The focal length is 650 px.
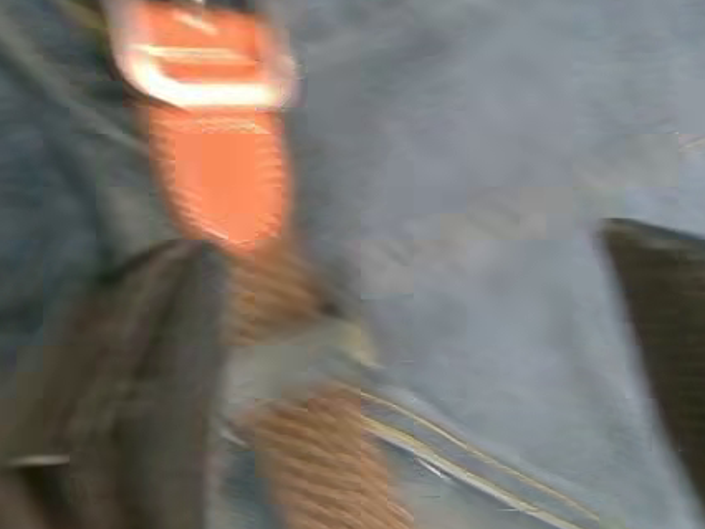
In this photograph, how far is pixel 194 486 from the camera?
0.07m

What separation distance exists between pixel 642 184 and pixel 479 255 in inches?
2.87

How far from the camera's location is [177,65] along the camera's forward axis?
0.13 metres

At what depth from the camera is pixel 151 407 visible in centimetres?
6.4

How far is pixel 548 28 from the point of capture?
211 mm

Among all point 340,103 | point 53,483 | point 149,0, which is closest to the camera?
point 53,483

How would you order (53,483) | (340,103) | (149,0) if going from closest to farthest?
1. (53,483)
2. (149,0)
3. (340,103)

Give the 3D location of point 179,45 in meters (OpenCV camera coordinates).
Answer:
(-0.037, -0.047, 0.135)

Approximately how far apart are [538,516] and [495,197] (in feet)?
0.30

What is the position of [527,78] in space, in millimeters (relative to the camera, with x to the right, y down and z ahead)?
(57, -61, 206)

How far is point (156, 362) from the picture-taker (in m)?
0.07

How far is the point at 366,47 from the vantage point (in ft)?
0.60

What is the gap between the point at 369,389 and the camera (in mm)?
169

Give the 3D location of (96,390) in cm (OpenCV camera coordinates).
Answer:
(-2.4, 1.2, 6.2)

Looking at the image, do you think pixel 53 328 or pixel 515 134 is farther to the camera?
pixel 515 134

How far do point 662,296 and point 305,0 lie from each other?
126 mm

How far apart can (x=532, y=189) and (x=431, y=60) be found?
51 mm

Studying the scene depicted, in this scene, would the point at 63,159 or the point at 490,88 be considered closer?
the point at 63,159

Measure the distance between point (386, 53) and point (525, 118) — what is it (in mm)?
52

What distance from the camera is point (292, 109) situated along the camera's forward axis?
16.4 centimetres

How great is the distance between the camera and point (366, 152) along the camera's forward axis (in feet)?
0.58

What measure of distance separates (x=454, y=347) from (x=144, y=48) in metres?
0.11

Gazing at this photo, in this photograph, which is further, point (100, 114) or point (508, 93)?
point (508, 93)
